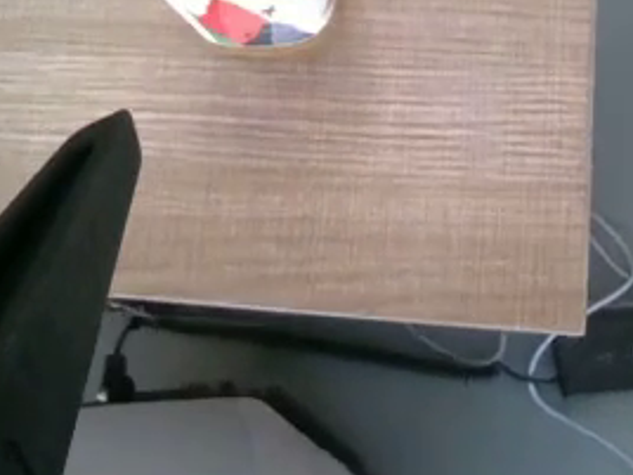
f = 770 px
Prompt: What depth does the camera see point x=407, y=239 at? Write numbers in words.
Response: Thirty-one centimetres.

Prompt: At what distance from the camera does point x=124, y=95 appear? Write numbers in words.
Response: Thirty-four centimetres.

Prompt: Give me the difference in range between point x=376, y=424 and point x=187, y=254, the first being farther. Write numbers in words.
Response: Sixty-nine centimetres.

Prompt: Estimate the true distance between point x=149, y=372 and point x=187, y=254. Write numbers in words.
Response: Seventy-nine centimetres.

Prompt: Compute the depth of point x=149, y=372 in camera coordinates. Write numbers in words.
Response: One hundred eight centimetres.

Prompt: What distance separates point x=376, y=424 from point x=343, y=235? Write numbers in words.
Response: Seventy-five centimetres.

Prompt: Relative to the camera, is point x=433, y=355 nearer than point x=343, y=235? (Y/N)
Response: N.

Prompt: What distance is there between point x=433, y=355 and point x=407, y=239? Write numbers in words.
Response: Seventy-three centimetres.

